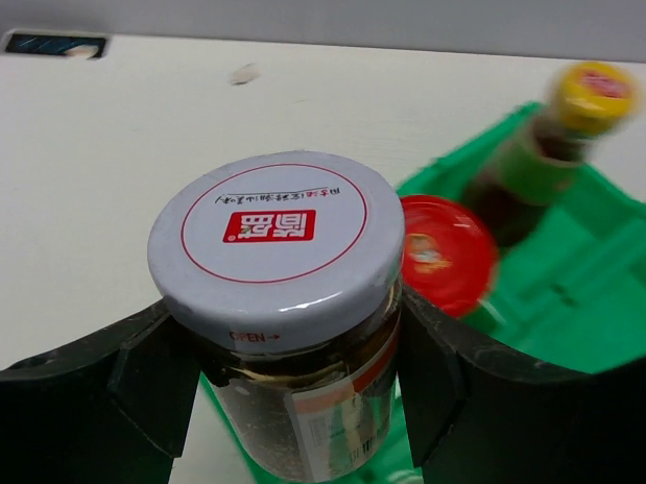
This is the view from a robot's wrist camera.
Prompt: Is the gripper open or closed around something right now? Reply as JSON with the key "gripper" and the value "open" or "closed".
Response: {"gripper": "closed"}

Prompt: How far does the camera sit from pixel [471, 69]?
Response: 43.9 centimetres.

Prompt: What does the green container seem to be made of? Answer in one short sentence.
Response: It seems to be made of plastic.

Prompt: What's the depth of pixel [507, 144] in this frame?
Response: 21.6 centimetres.

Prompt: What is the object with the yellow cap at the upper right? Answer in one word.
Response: Bottle

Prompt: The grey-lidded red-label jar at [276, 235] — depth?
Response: 9.7 centimetres.

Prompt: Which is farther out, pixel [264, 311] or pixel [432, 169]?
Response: Pixel [432, 169].

